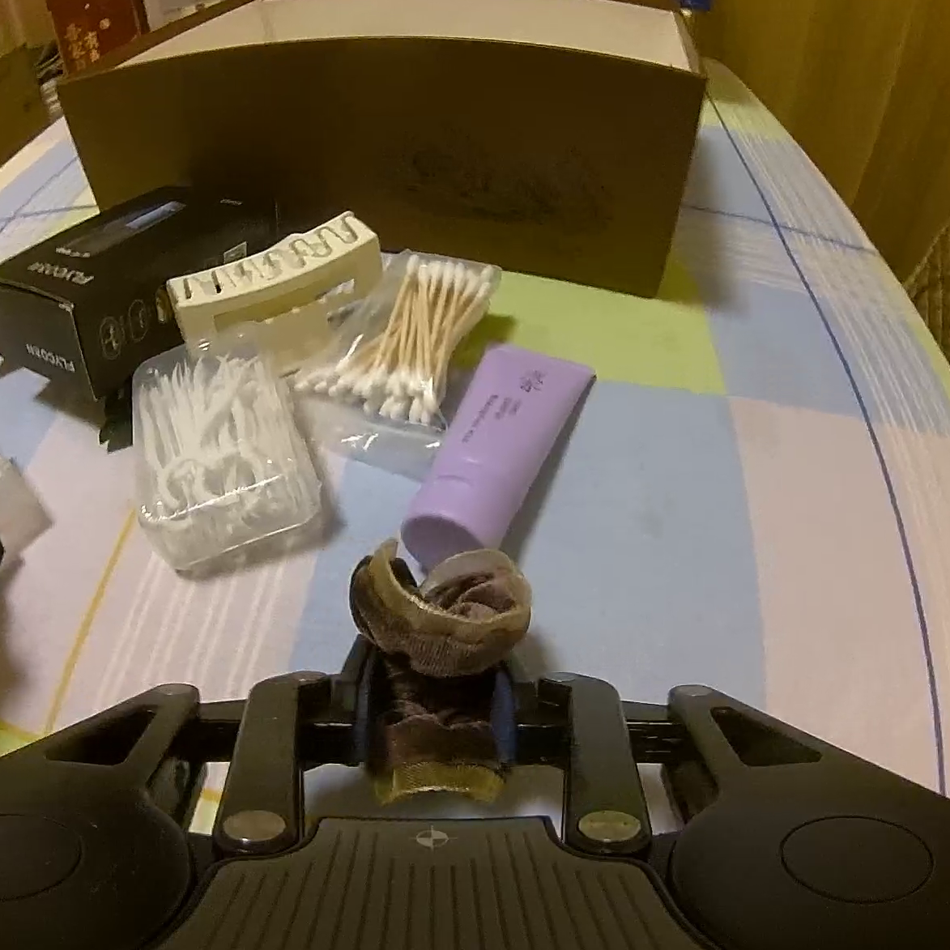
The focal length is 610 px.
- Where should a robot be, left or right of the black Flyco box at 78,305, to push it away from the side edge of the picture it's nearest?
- Left
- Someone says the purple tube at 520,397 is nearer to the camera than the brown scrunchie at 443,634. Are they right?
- No
